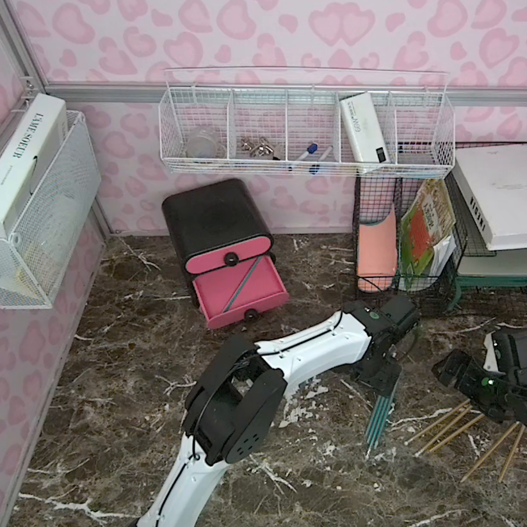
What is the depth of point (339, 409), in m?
0.929
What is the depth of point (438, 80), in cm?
97.2
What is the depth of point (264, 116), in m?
0.989
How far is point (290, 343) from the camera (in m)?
0.602
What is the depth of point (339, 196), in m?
1.180
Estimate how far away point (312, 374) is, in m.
0.619
